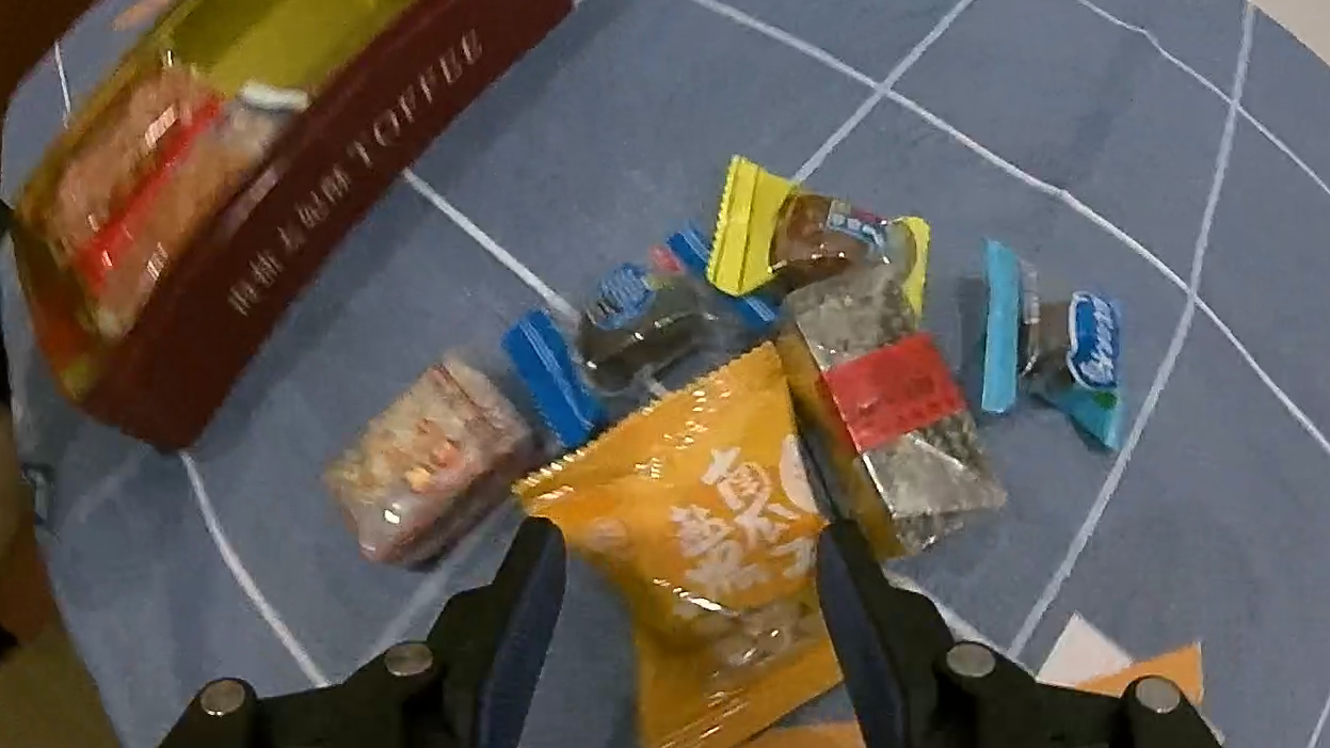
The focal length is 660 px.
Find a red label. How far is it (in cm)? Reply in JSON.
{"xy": [884, 409], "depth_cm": 12.7}
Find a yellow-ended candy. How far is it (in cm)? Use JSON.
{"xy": [807, 228], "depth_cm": 15.8}
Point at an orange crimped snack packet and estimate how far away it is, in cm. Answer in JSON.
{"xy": [709, 538], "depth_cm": 13.4}
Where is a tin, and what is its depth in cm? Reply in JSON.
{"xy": [359, 157], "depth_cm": 18.6}
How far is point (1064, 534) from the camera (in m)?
0.145
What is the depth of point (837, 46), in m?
0.214
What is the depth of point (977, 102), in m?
0.199
